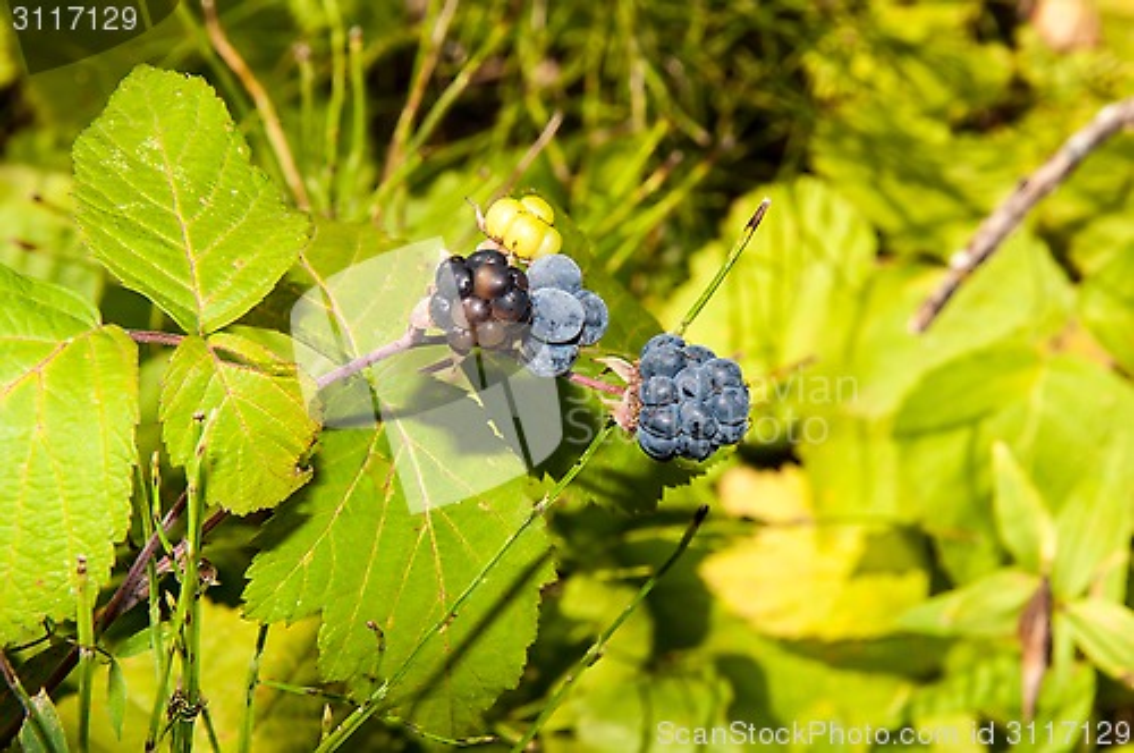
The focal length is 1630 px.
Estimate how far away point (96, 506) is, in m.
0.192
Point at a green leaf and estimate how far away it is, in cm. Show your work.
Location: (402, 581)
Edges: (289, 504), (522, 665)
Size in pixels = √((522 - 289)² + (665 - 504)²) = 283 px
True size ≈ 3.6 cm
Depth = focal length × true size / size in pixels = 1630 × 3.6 / 283 = 20.7 cm
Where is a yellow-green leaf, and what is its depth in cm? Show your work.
Location: (241, 418)
Edges: (198, 339), (280, 500)
Size in pixels = √((280 - 198)² + (500 - 339)²) = 181 px
True size ≈ 2.1 cm
Depth = focal length × true size / size in pixels = 1630 × 2.1 / 181 = 18.9 cm
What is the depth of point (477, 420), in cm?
20.8
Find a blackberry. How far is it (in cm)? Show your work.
Location: (688, 400)
Edges: (663, 334), (711, 454)
Size in pixels = √((711 - 663)² + (454 - 334)²) = 129 px
True size ≈ 1.5 cm
Depth = focal length × true size / size in pixels = 1630 × 1.5 / 129 = 19.0 cm
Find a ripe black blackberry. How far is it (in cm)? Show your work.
Location: (479, 300)
Edges: (461, 257), (500, 348)
Size in pixels = √((500 - 461)² + (348 - 257)²) = 99 px
True size ≈ 1.1 cm
Depth = focal length × true size / size in pixels = 1630 × 1.1 / 99 = 18.1 cm
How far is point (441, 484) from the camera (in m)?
0.207
